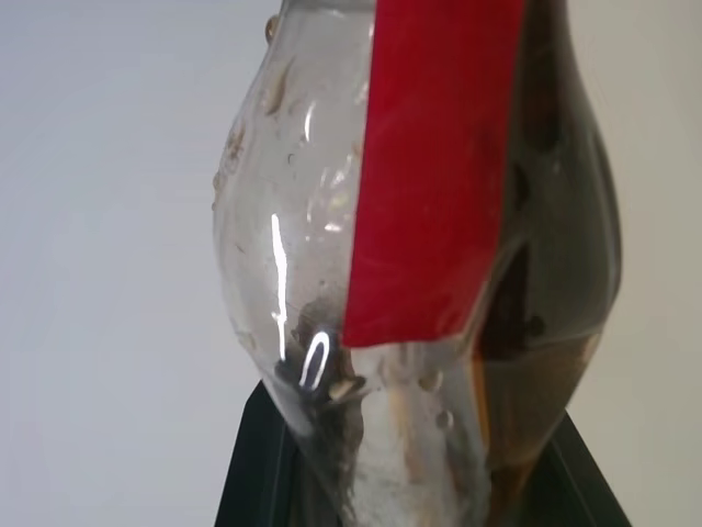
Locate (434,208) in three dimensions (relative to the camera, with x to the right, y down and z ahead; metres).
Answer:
(0.017, -0.012, 0.089)

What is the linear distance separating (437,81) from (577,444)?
7.7 centimetres

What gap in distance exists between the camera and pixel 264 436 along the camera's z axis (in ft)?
0.20

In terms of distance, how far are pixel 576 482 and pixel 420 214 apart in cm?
5.1

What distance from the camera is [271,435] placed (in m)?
0.06

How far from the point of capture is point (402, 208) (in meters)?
0.08

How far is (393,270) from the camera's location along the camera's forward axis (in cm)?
7.3

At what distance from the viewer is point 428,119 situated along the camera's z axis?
0.09 m

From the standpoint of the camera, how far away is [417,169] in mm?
87

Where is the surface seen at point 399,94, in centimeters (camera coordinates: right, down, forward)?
(1.0, -3.4, 8.7)

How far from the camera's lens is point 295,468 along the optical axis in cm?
6.0

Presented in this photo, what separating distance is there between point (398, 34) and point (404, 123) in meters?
0.02

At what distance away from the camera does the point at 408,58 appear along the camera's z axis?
8.9cm

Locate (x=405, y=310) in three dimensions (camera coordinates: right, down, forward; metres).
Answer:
(0.008, 0.007, 0.068)

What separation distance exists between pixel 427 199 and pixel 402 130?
0.01 metres

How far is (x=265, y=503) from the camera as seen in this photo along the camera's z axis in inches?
2.21
